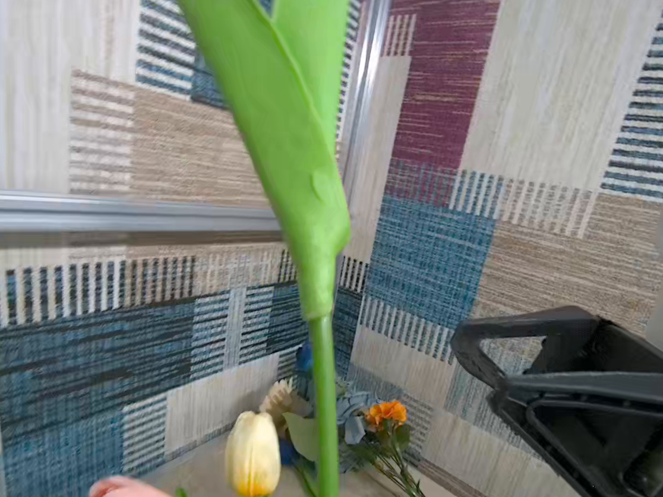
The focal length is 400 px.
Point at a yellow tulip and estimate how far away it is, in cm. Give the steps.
Location: (253, 442)
Opposite edges: (225, 454), (279, 454)
Size in the image = 279 - 225 = 54 px
True size ≈ 3.1 cm
Depth = focal length · true size / size in the image = 400 · 3.1 / 54 = 23.0 cm
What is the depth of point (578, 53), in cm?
54.2
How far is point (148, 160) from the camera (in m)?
0.487
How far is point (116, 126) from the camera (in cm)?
44.5
